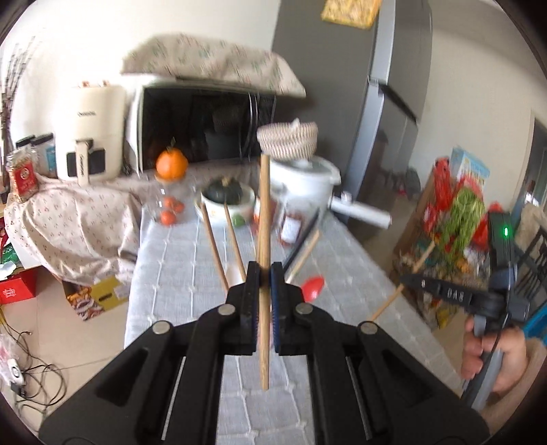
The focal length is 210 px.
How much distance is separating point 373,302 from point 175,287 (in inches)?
16.62

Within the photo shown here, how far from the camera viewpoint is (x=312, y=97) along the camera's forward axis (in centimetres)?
72.5

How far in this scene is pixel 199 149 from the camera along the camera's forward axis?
0.589 metres

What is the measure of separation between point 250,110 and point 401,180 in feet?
3.697

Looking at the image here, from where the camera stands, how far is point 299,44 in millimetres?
677

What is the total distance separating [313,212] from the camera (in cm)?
57.0

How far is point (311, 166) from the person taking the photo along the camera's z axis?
0.583 meters

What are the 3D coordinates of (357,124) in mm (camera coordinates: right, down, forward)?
(319, -311, 623)

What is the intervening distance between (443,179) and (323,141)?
1.517 feet

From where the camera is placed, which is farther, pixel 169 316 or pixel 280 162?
pixel 280 162

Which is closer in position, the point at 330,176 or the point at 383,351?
the point at 383,351

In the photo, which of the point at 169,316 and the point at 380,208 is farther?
the point at 380,208

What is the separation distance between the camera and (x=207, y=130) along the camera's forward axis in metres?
0.571

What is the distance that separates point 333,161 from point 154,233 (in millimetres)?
643

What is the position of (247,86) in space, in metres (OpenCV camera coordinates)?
(-0.053, -0.394, 0.559)

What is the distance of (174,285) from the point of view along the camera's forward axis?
1.198ft

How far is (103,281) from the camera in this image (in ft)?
1.616

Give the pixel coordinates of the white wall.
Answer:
[68, 45]
